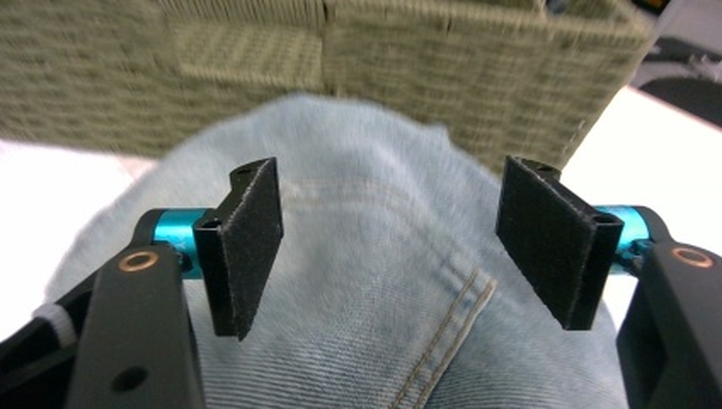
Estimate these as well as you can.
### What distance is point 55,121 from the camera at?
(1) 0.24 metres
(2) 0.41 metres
(1) 0.24 metres

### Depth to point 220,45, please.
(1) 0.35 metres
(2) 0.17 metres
(1) 0.35 metres

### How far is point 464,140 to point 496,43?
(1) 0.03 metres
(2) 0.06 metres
(2) 0.06 metres

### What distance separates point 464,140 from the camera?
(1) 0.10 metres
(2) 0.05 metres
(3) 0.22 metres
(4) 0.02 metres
(3) 0.22 metres

